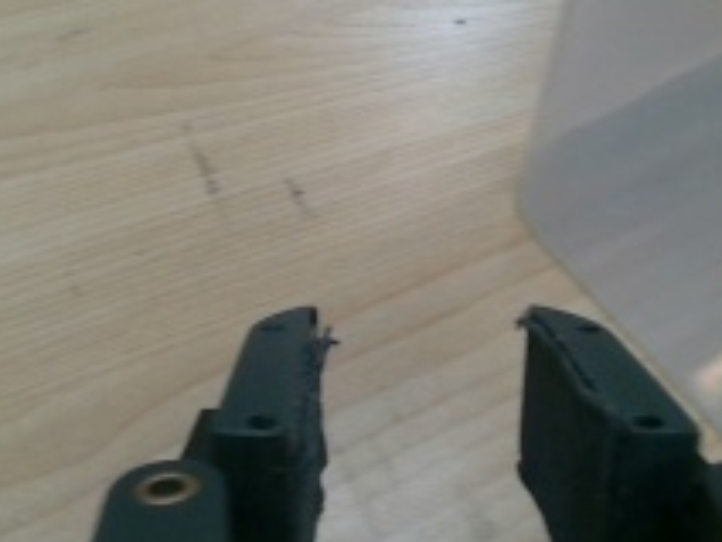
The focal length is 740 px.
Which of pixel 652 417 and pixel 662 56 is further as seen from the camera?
pixel 662 56

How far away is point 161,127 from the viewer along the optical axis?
22.0 cm

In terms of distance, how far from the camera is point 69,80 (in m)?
0.230

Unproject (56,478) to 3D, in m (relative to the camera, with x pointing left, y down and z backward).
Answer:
(0.067, 0.045, -0.157)

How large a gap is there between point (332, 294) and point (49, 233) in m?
0.077

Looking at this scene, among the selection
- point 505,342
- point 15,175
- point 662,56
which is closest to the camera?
point 662,56

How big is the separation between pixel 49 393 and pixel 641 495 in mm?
139

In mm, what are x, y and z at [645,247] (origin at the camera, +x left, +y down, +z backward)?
(-65, -5, -172)

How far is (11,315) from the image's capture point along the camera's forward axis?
0.594ft

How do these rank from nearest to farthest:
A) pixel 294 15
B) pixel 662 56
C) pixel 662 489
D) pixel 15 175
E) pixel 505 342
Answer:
pixel 662 489
pixel 662 56
pixel 505 342
pixel 15 175
pixel 294 15

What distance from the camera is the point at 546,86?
0.190 m

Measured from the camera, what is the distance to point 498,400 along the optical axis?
6.78 inches

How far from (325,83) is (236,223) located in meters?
0.060

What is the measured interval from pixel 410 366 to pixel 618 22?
0.088 m

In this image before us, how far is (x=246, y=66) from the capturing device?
236mm

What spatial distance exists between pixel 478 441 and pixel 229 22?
16.2cm

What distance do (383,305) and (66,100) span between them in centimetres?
11.8

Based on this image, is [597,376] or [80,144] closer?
[597,376]

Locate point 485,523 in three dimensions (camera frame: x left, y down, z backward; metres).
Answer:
(-0.027, 0.054, -0.155)

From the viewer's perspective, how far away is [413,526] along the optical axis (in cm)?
15.4

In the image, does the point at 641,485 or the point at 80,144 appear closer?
the point at 641,485

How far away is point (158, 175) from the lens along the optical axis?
0.686 ft

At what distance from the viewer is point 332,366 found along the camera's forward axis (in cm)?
17.6
